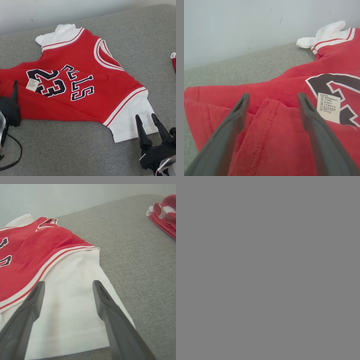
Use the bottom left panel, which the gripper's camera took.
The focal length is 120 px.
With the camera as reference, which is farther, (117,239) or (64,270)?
(117,239)

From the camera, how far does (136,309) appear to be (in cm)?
12.1

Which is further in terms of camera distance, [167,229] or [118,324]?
[167,229]

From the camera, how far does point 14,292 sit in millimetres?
139

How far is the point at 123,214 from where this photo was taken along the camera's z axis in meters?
0.27

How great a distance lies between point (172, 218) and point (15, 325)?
0.25 metres

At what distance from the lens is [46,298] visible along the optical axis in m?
0.13

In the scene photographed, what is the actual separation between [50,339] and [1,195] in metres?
0.57

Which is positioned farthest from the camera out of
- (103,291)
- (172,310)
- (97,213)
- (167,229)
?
(97,213)

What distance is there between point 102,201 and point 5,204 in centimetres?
40.0

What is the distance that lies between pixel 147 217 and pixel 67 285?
0.699ft

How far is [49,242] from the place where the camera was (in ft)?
0.56

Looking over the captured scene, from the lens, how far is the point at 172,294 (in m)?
0.13

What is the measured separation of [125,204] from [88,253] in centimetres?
24.4

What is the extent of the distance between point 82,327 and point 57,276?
66mm

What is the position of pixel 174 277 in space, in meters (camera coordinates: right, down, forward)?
(0.096, 0.006, 0.142)

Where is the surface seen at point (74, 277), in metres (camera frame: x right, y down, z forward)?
(-0.016, 0.007, 0.147)

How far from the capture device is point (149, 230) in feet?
0.70

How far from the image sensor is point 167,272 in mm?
147

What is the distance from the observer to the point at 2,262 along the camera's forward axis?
18.4cm

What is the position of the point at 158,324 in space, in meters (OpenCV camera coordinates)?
(0.063, 0.048, 0.110)

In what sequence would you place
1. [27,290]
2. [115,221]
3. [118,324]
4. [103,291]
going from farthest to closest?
1. [115,221]
2. [27,290]
3. [103,291]
4. [118,324]

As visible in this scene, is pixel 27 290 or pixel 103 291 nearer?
pixel 103 291
